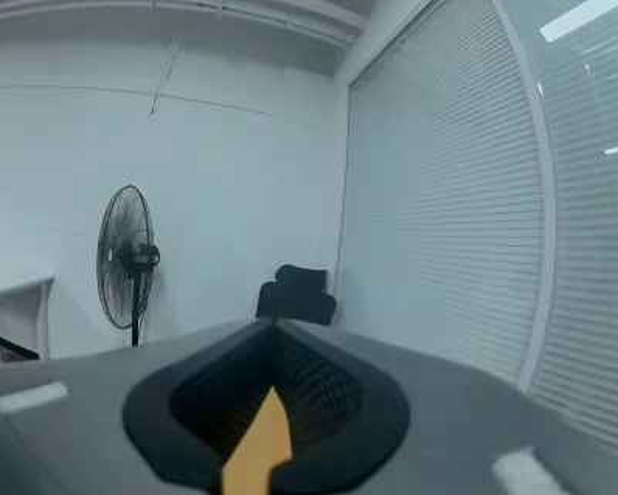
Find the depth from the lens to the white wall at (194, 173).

4.5 feet

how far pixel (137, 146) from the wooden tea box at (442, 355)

Not in frame

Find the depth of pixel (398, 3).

2.7 feet

